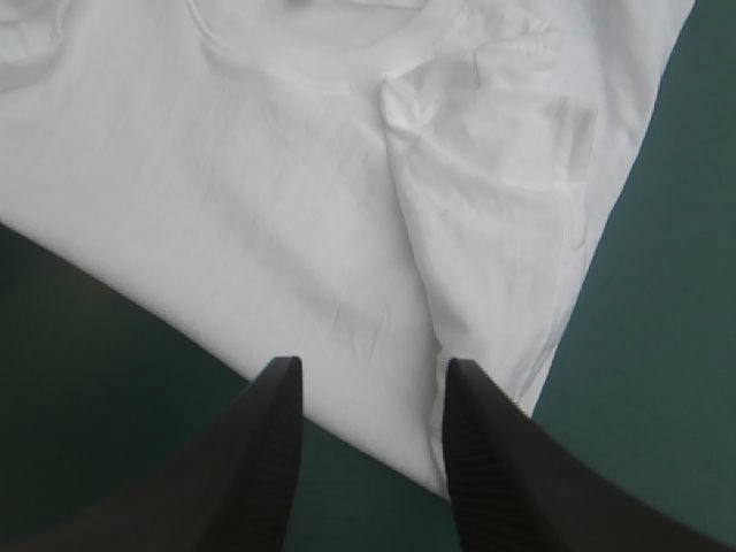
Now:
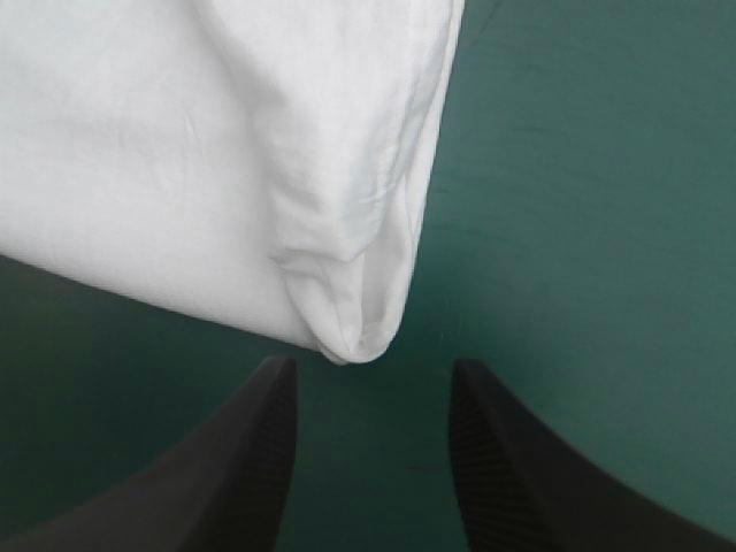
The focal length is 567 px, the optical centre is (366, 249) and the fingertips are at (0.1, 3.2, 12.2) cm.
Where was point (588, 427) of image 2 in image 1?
out of view
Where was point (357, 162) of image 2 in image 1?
[506, 378]
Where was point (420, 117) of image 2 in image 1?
[547, 352]
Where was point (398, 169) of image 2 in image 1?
[527, 384]
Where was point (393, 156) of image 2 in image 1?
[528, 377]
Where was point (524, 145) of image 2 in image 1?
[611, 381]
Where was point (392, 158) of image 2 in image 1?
[527, 378]
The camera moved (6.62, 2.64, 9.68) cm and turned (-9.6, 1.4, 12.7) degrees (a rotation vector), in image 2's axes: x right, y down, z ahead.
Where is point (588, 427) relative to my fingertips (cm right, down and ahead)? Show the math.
Match in image 1: out of view, so can't triangulate
Depth by eye ~ 18.8 cm
Right of the camera = (x - centre x) * depth / focal length = (588 - 366) * 18.8 / 567 = 7.4 cm
Down from the camera = (y - centre y) * depth / focal length = (427 - 249) * 18.8 / 567 = 5.9 cm
Offset = (right, down, depth) - fingertips = (7.4, 5.9, 18.8) - (0.1, 3.2, 12.2) = (7.3, 2.7, 6.6) cm
Would closing now pinch that exact spot? no
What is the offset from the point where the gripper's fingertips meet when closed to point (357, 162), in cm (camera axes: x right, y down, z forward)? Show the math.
Match in image 1: (506, 378)
Lens distortion: small
With the camera's turn undone = (506, 378) rotated by (9.6, -1.4, -12.7) degrees = (503, 250)
Shift in x = 503 - 357 = 146 px
Pixels from centre = 503 - 366 = 137 px
Depth = (focal length * move right - pixels from centre * move ahead) / shift = (567 * 6.62 - 137 * 9.68) / 146 = (3753.54 - 1326.16) / 146 = 2427.38 / 146 = 16.6 cm
Right of the camera = (x - centre x) * depth / focal length = (357 - 366) * 16.6 / 567 = -0.3 cm
Down from the camera = (y - centre y) * depth / focal length = (162 - 249) * 16.6 / 567 = -2.5 cm
Offset = (right, down, depth) - fingertips = (-0.3, -2.5, 16.6) - (0.1, 3.2, 12.2) = (-0.4, -5.7, 4.4) cm
Would closing now pinch that exact spot? no
